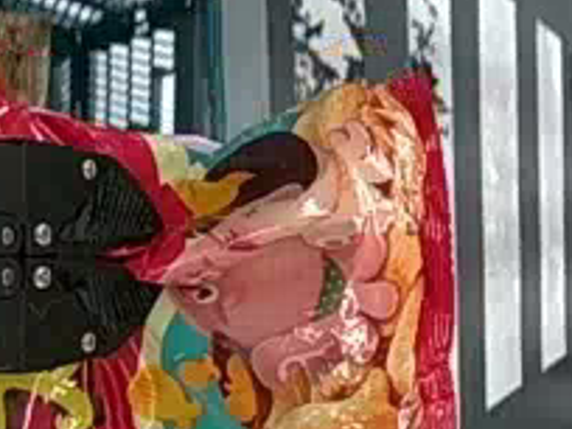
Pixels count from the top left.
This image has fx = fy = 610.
Tell me the distance from the camera to the spot at (492, 166). Roughly is fine.
Answer:
roughly 10 ft
From where this photo was taken, how far away is the spot at (402, 15)? Roughly is fine.
Answer:
roughly 8 ft
How long would a straight line from the spot at (517, 4) to the spot at (133, 32) be? Roughly is fine.
Answer:
roughly 12 ft
distance camera the spot at (517, 4)
Roughly is fine.
Answer:
roughly 11 ft
Camera distance of the spot at (497, 166)? Roughly is fine.
Answer:
roughly 11 ft
Depth to the spot at (556, 351), please. Roughly is fine.
Answer:
roughly 13 ft
